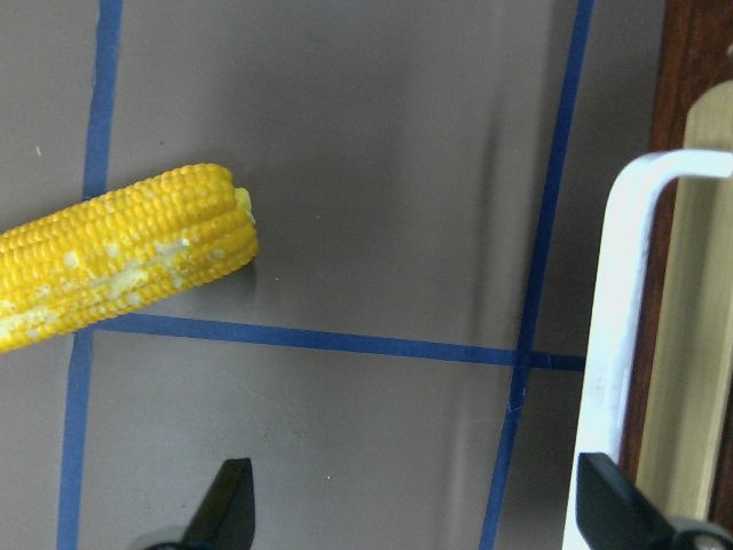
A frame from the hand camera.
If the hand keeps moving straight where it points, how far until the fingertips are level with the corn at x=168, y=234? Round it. 7 cm.
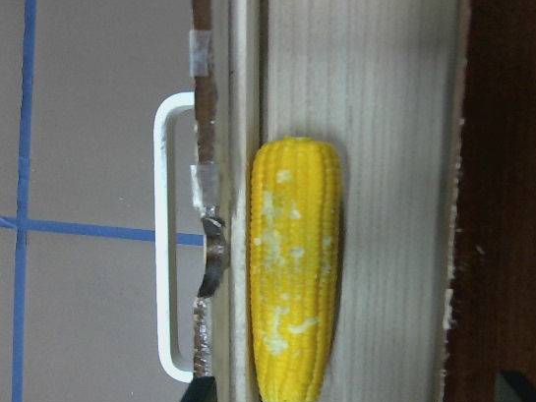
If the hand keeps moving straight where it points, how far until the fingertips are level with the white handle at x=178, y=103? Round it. 10 cm.
